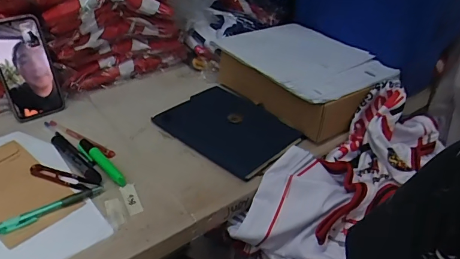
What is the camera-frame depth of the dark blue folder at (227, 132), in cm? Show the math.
Edges: (151, 118), (301, 138)
Actual size across the line of sight ≈ 25.6 cm
Apparent size = √((301 - 151)² + (138 - 118)²) = 151 px
Focal length ≈ 390 px
Distance = focal length × actual size / apparent size = 390 × 25.6 / 151 = 66.1 cm
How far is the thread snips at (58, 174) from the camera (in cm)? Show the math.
Edges: (31, 166), (99, 185)
Actual size across the line of sight ≈ 9.9 cm
Apparent size = √((99 - 31)² + (185 - 166)²) = 71 px
Distance = focal length × actual size / apparent size = 390 × 9.9 / 71 = 54.4 cm
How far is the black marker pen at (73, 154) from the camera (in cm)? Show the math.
Edges: (52, 137), (100, 183)
Actual size across the line of sight ≈ 9.9 cm
Apparent size = √((100 - 52)² + (183 - 137)²) = 66 px
Distance = focal length × actual size / apparent size = 390 × 9.9 / 66 = 58.5 cm
